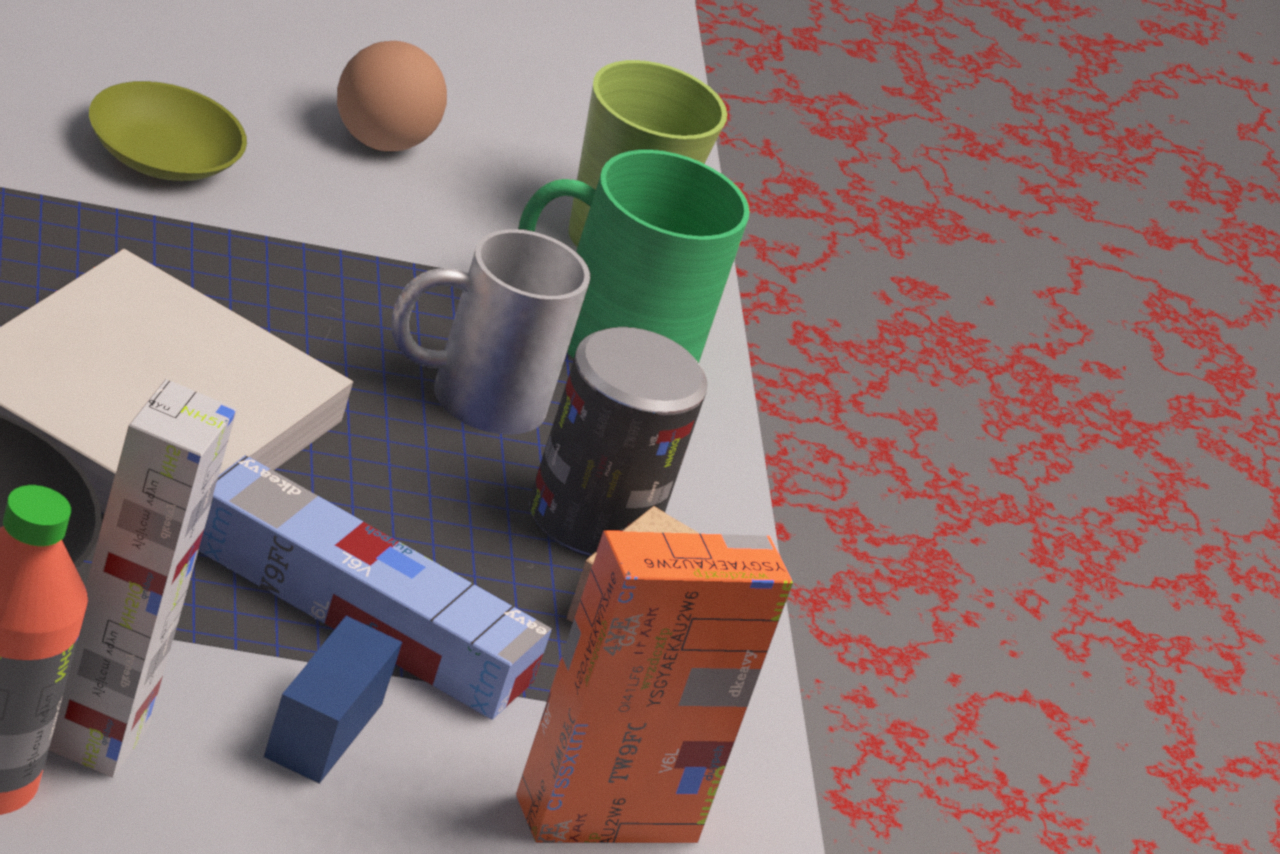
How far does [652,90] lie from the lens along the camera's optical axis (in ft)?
9.740

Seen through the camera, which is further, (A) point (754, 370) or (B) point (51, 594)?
(A) point (754, 370)

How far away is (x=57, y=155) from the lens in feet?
9.506

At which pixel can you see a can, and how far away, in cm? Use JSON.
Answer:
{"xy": [616, 436], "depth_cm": 266.8}

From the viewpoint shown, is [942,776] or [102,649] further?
[942,776]

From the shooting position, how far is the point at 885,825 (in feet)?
12.624

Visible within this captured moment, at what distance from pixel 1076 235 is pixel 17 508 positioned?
2.430 m

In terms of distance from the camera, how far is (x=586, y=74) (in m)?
3.137

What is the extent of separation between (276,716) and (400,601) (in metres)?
0.117

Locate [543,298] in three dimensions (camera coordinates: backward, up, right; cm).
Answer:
(-273.7, 7.1, -5.3)

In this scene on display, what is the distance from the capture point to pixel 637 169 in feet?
9.437

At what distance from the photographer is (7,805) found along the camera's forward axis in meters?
2.413

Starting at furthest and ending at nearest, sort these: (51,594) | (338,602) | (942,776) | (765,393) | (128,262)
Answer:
(765,393) → (942,776) → (128,262) → (338,602) → (51,594)

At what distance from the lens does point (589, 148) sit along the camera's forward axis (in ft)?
9.620

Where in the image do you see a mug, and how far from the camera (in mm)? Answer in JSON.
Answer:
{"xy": [501, 329], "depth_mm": 2750}

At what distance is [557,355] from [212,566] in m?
0.263

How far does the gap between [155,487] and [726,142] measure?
7.522 feet

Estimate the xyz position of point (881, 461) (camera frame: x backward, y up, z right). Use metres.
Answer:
(-4.255, -0.030, 0.208)

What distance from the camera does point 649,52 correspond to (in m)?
3.180
